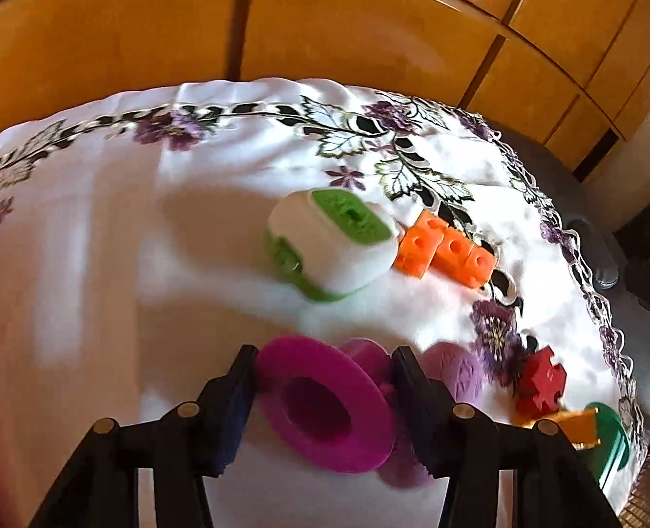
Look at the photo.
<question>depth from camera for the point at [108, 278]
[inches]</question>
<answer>~4.8 inches</answer>
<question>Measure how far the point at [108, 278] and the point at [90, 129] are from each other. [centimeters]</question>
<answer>~15.8 centimeters</answer>
